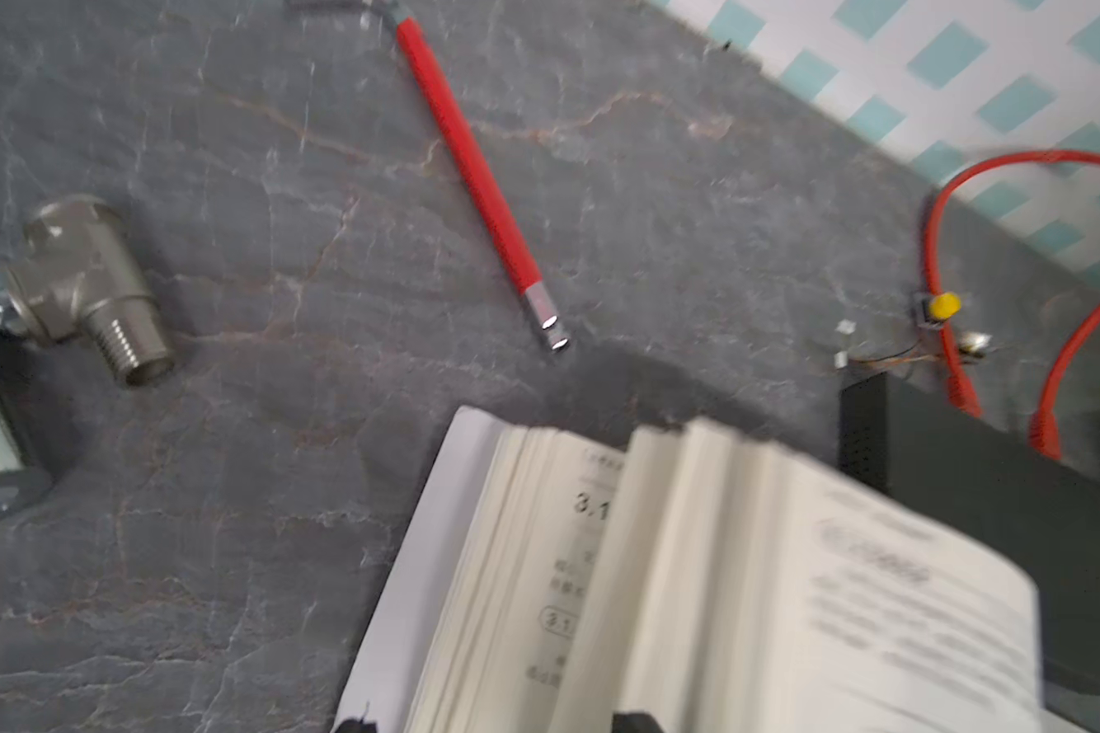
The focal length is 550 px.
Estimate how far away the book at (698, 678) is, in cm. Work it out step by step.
Physical span ~ 22.2 cm
Edge pixels: (350, 678), (1039, 678)
Apparent span = 1039 - 350 = 689 px
Distance = focal length * physical span / apparent span = 550 * 22.2 / 689 = 17.7 cm
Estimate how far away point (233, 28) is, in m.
0.230
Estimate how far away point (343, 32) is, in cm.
24.7
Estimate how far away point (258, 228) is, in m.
0.209
